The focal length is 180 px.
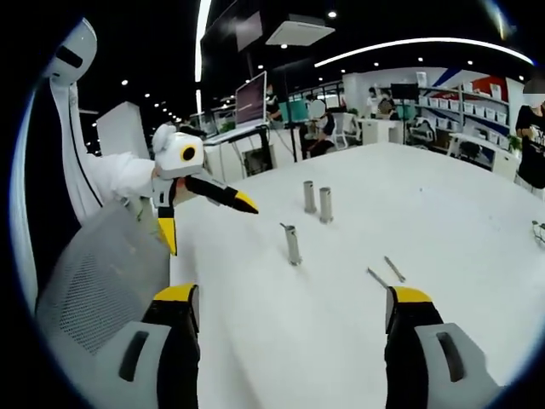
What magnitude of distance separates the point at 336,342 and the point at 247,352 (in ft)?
0.304

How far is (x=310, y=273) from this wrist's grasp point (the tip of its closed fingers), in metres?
0.113

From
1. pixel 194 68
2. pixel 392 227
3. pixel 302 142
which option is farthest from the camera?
pixel 194 68

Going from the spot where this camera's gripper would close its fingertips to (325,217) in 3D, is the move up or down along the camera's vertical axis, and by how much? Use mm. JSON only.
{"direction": "up", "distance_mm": 45}

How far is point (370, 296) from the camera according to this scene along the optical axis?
0.583 ft

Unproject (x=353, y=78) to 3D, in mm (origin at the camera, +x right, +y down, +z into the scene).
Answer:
(2141, -3955, 4174)

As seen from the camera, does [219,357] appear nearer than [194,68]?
Yes

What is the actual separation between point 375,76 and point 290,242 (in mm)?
6028

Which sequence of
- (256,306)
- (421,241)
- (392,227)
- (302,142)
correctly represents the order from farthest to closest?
(302,142), (392,227), (421,241), (256,306)

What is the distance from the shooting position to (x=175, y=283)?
23.8 centimetres

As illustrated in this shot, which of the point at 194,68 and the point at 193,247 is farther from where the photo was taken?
the point at 194,68

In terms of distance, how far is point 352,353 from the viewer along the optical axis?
0.124 m

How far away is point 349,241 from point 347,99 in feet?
18.404

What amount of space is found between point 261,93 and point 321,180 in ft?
1.585

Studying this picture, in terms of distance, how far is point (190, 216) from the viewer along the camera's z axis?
44.3 centimetres

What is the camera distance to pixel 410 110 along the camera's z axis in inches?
109.81

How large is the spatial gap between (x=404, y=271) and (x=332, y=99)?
558.6 cm

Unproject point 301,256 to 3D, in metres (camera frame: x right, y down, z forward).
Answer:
(0.027, 0.071, 0.264)

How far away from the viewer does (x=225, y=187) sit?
291 millimetres

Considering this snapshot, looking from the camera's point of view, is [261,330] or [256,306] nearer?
[261,330]

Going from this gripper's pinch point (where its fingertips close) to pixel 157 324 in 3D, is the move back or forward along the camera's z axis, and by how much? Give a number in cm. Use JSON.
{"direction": "back", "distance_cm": 4.9}

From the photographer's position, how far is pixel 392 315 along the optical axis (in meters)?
0.103

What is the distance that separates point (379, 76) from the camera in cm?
374.8

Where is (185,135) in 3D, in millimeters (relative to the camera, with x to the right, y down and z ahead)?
(-152, -113, 233)

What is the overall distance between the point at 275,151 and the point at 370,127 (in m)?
2.073

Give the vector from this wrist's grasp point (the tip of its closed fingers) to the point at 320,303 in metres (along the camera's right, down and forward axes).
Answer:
(0.039, 0.049, 0.061)

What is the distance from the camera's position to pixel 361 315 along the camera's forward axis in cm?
16.0
